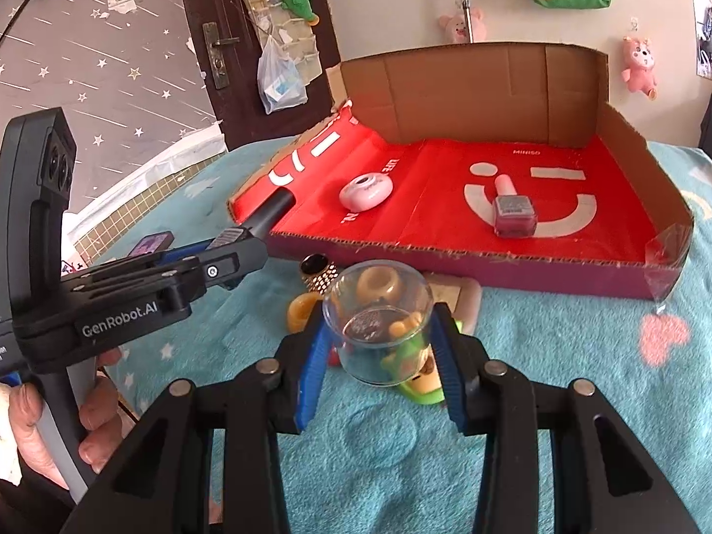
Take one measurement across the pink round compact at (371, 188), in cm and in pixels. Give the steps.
Actual size ≈ 5.4 cm
Endpoints: (342, 204), (390, 179)
Apparent size = √((390 - 342)² + (204 - 179)²) = 54 px
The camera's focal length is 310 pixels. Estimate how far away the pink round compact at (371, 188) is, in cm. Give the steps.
Depth = focal length · actual size / apparent size = 310 · 5.4 / 54 = 31.0 cm
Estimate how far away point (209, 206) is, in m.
0.42
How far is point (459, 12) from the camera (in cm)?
100.7
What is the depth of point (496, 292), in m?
0.20
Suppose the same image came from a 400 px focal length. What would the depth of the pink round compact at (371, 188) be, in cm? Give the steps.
Depth = focal length · actual size / apparent size = 400 · 5.4 / 54 = 40.0 cm
